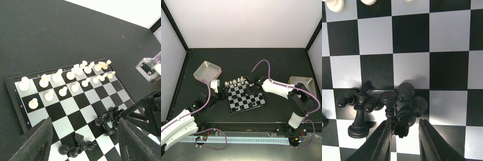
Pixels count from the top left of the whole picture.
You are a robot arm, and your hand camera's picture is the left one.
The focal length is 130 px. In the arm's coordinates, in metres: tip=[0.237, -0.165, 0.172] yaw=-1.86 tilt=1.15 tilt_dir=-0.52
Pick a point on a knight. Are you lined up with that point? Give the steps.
Knight: pixel (79, 144)
Spot straight below the gripper: (40, 155)
Offset right in the image ≈ 0.058 m
Offset up in the image ≈ 0.019 m
Image right, in the arm's axes = (cos(yaw), sin(yaw)) = (cos(-1.86), sin(-1.86)) = (-0.285, -0.958)
Image up, in the arm's axes = (-sin(yaw), cos(yaw)) = (0.958, -0.285)
Move = offset right × image right + offset up × image up = 0.058 × (-0.285, -0.958) + 0.019 × (0.958, -0.285) = (0.002, -0.061) m
Target = tip + move = (0.237, -0.165) + (0.002, -0.061) = (0.239, -0.226) m
Distance to move = √(0.002² + (-0.061)²) = 0.061 m
Lined up (within 0.02 m)? 0.061 ≥ 0.02, so no
